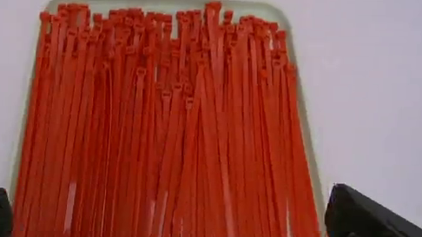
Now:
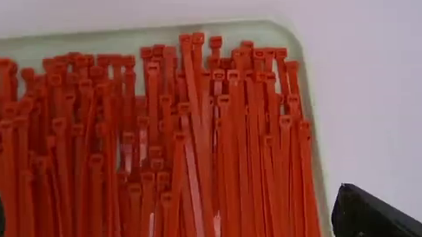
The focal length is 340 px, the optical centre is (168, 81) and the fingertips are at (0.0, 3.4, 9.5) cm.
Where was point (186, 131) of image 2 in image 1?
[206, 60]
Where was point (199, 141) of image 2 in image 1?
[214, 67]
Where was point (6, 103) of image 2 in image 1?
[83, 28]
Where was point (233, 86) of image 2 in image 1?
[240, 36]
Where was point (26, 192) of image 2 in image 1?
[90, 82]
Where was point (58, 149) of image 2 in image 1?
[115, 60]
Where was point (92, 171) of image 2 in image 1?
[137, 78]
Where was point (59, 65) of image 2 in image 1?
[121, 13]
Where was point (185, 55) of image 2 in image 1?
[208, 15]
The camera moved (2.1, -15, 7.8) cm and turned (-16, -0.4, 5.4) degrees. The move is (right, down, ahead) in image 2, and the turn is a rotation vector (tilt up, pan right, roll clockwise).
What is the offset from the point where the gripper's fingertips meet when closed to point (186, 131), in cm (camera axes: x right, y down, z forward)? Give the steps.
Match in image 1: (206, 60)
Lens distortion: small
Without the rotation = (206, 60) rotated by (16, 0.4, -5.4) degrees = (204, -43)
Parallax in y = -43 - 131 = -174 px
Pixels from centre = -43 - 81 = -124 px
Depth = (focal length · move down - pixels from centre · move ahead) / parallax = (340 · (-15) - (-124) · 7.8) / (-174) = (-5100 - (-967.2)) / (-174) = -4132.8 / (-174) = 23.8 cm
Right of the camera = (x - centre x) · depth / focal length = (186 - 168) · 23.8 / 340 = 1.3 cm
Down from the camera = (y - centre y) · depth / focal length = (131 - 81) · 23.8 / 340 = 3.5 cm
From the fingertips = (right, down, depth) - fingertips = (1.3, 3.5, 23.8) - (0.0, 3.4, 9.5) = (1.3, 0.1, 14.3) cm
Between the fingers? no
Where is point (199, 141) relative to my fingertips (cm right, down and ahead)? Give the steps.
Match in image 1: (214, 67)
Lens distortion: small
Without the rotation = (214, 67) rotated by (16, 0.4, -5.4) degrees = (213, -37)
Parallax in y = -37 - 141 = -178 px
Pixels from centre = -37 - 81 = -118 px
Depth = (focal length · move down - pixels from centre · move ahead) / parallax = (340 · (-15) - (-118) · 7.8) / (-178) = (-5100 - (-920.4)) / (-178) = -4179.6 / (-178) = 23.5 cm
Right of the camera = (x - centre x) · depth / focal length = (199 - 168) · 23.5 / 340 = 2.1 cm
Down from the camera = (y - centre y) · depth / focal length = (141 - 81) · 23.5 / 340 = 4.1 cm
From the fingertips = (right, down, depth) - fingertips = (2.1, 4.1, 23.5) - (0.0, 3.4, 9.5) = (2.1, 0.7, 14.0) cm
Between the fingers? no
